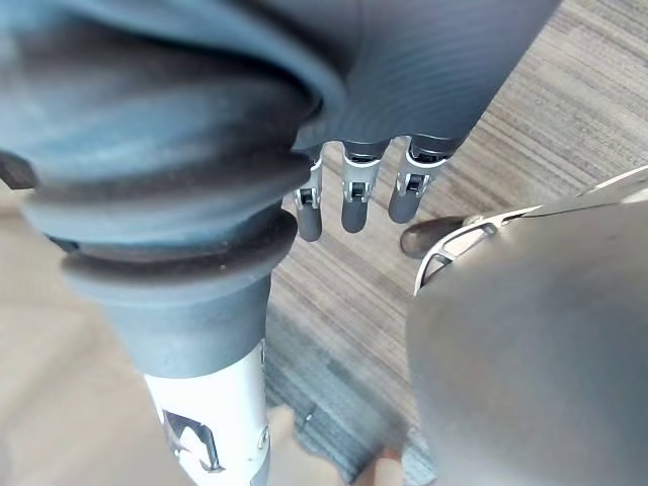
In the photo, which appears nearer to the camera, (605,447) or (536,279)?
(605,447)

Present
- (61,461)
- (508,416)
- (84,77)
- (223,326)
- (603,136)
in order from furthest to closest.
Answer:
(603,136), (61,461), (508,416), (223,326), (84,77)

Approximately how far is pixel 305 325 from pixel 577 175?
543mm

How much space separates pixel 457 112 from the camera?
0.085m

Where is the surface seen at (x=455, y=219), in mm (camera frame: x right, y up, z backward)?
(242, 63, -531)

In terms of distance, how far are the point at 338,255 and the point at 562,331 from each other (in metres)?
0.498

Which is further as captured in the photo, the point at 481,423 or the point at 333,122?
the point at 481,423

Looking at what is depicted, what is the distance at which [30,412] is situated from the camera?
0.299 metres

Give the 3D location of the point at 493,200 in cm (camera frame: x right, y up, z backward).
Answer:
(30.6, 9.3, -52.6)

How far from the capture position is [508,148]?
51.6 cm

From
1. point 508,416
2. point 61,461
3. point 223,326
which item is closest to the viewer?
point 223,326

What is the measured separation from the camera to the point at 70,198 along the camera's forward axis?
4.7 centimetres

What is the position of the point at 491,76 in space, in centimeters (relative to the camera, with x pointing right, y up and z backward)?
(4.1, 4.1, -7.0)

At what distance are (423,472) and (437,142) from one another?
0.687 m

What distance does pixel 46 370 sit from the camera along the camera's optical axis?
34.0 centimetres

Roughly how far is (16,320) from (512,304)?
0.512m

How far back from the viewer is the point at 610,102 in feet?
1.568

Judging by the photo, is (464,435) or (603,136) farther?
(603,136)

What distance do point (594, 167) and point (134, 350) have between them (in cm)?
66.7

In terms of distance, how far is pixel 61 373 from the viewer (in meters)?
0.348

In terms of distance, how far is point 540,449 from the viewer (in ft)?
0.289

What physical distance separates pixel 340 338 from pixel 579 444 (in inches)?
21.37

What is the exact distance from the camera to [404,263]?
0.571m
